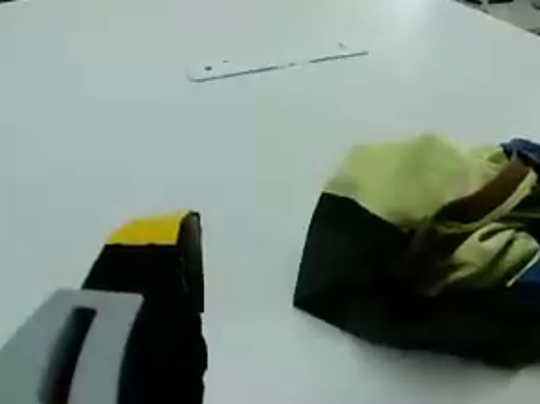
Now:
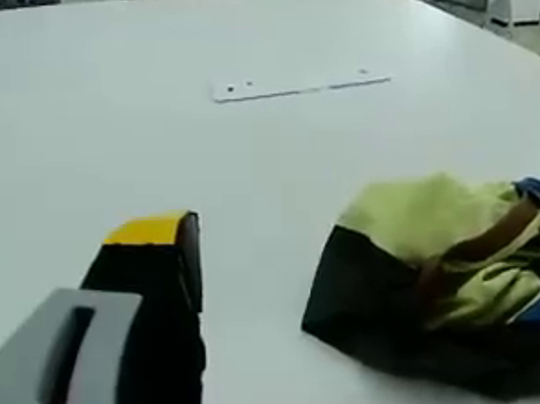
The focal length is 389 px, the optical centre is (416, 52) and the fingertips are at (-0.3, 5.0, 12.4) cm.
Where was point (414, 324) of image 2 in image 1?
[411, 290]
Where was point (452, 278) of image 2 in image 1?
[447, 239]
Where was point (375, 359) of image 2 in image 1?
[371, 331]
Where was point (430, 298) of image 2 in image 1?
[426, 262]
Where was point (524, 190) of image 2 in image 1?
[513, 150]
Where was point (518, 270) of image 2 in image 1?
[514, 231]
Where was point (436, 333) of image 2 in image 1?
[434, 299]
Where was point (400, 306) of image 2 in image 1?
[394, 272]
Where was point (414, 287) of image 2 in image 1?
[407, 251]
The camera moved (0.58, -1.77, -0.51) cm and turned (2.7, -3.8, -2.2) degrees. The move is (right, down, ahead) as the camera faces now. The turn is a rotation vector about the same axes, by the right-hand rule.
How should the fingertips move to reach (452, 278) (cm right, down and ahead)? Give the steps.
Match in image 1: (447, 239)
Lens distortion: too large to triangulate
Estimated depth ~ 21.9 cm
Right of the camera ~ 2.3 cm
Down from the camera ~ 14.5 cm
From the fingertips = (right, down, depth) - fingertips = (2.3, 14.5, 21.9) - (-0.3, 5.0, 12.4) = (2.6, 9.5, 9.5) cm
Between the fingers? no
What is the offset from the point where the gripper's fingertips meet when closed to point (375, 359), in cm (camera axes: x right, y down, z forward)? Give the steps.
Match in image 1: (371, 331)
Lens distortion: too large to triangulate
Estimated depth ~ 19.5 cm
Right of the camera ~ -2.7 cm
Down from the camera ~ 20.1 cm
From the fingertips = (right, down, depth) - fingertips = (-2.7, 20.1, 19.5) - (-0.3, 5.0, 12.4) = (-2.4, 15.1, 7.1) cm
Between the fingers? no
